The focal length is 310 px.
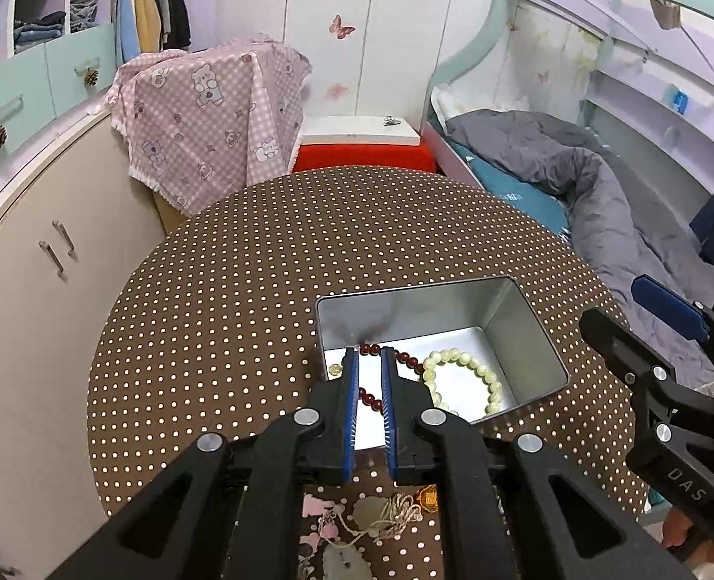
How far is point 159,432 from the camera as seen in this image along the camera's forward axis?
17.4 centimetres

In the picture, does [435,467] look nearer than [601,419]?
Yes

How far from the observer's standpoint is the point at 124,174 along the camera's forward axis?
2.365 feet

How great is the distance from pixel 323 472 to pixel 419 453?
2.4 centimetres

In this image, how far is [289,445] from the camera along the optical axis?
6.7cm

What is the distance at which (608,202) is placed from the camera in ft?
2.221

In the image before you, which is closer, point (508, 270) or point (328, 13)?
point (508, 270)

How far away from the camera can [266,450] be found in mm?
65

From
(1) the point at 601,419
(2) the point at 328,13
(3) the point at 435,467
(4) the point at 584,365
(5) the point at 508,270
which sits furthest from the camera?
(2) the point at 328,13

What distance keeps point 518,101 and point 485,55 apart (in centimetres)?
36.7

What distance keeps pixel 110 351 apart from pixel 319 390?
23.8 cm

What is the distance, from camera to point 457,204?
0.379m

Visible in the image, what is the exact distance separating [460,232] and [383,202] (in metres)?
0.100

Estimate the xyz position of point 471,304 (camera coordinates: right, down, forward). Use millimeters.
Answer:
(86, 11, 225)

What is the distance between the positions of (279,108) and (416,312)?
3.486 feet

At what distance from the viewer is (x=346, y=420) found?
0.080m

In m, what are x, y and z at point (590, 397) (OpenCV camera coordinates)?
(0.207, 0.099, 0.210)

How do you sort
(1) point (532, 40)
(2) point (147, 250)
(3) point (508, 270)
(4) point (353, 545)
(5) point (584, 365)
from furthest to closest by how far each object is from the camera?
(1) point (532, 40)
(2) point (147, 250)
(3) point (508, 270)
(5) point (584, 365)
(4) point (353, 545)

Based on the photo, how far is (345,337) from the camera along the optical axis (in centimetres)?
22.1

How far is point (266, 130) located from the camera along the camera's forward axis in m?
0.765

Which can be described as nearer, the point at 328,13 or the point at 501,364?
the point at 501,364

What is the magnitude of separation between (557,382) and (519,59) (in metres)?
1.859

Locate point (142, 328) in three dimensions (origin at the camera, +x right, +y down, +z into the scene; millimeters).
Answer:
(-189, 36, 227)
